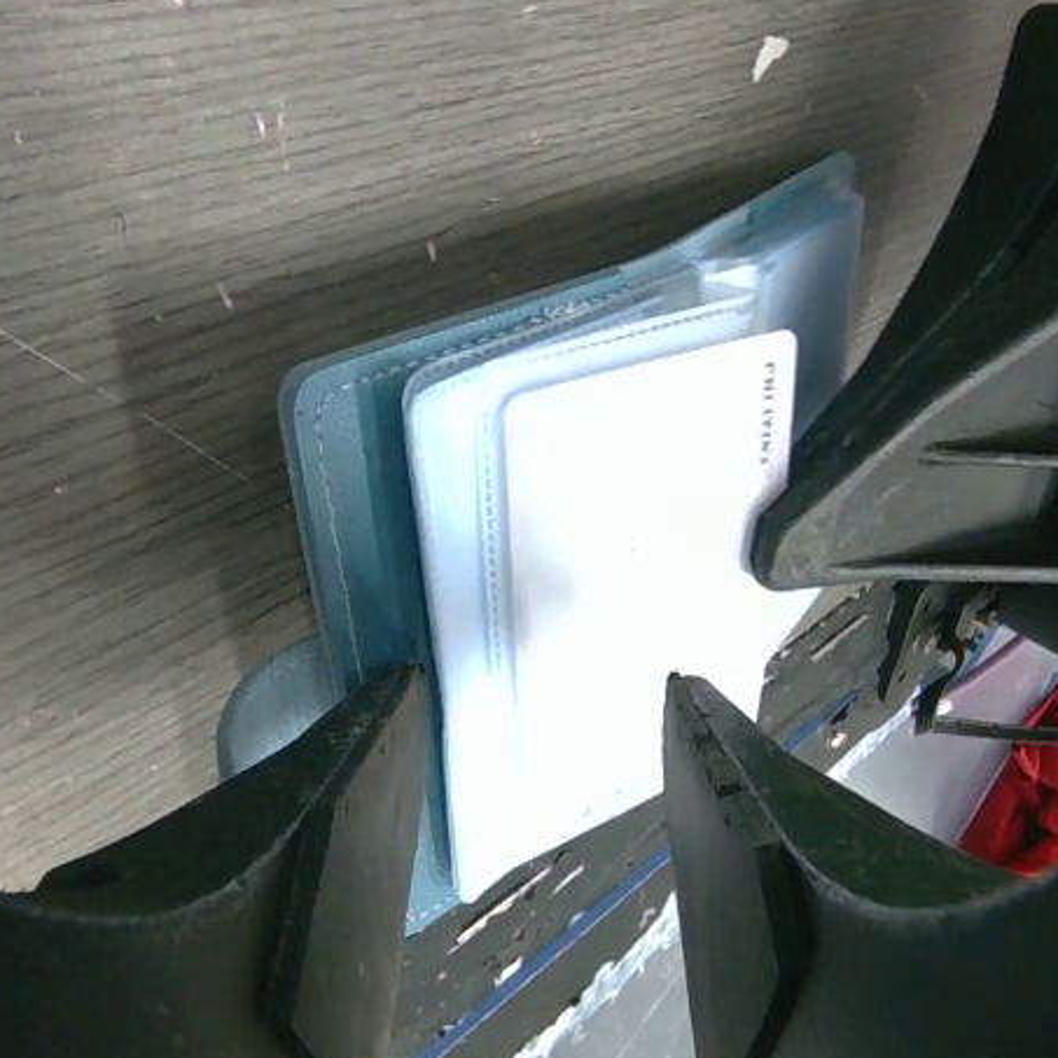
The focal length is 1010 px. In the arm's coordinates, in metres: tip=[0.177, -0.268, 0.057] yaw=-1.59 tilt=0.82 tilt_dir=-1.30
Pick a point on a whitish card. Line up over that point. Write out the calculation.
Whitish card: at (627, 517)
Where the gripper would land: (504, 654)
Error right in the picture ≈ 0.025 m
Error up in the picture ≈ 0.014 m
Picture right, in the arm's axes = (cos(yaw), sin(yaw)) = (cos(-1.59), sin(-1.59)) = (-0.019, -1.000)
Picture up, in the arm's axes = (-sin(yaw), cos(yaw)) = (1.000, -0.019)
Move = error right × picture right + error up × picture up = 0.025 × (-0.019, -1.000) + 0.014 × (1.000, -0.019) = (0.014, -0.025) m
Target = tip + move = (0.177, -0.268) + (0.014, -0.025) = (0.191, -0.293) m
Length of the move = √(0.014² + (-0.025)²) = 0.029 m
Lined up to begin with (within 0.02 m)? 0.029 ≥ 0.02, so no
